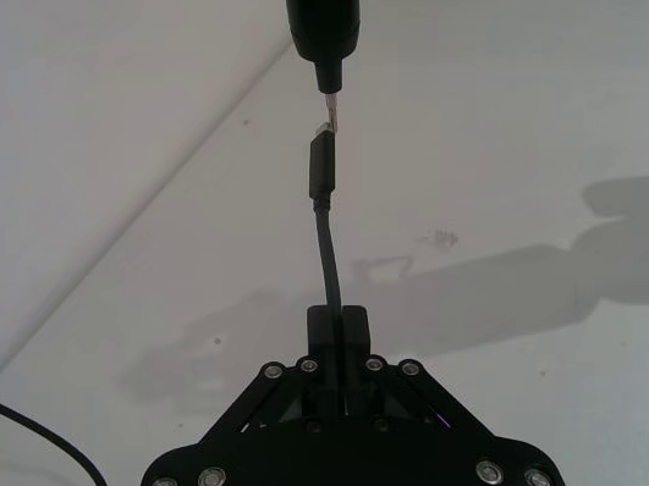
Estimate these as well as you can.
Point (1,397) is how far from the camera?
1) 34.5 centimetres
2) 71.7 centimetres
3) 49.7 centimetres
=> 1
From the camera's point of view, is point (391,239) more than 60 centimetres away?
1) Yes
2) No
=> 2
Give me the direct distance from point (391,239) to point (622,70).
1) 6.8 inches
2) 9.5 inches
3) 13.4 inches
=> 3
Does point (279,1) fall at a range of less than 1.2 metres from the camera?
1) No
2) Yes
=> 2
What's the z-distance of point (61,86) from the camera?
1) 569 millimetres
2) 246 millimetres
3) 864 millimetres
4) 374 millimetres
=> 4
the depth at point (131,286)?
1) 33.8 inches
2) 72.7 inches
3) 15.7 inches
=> 3
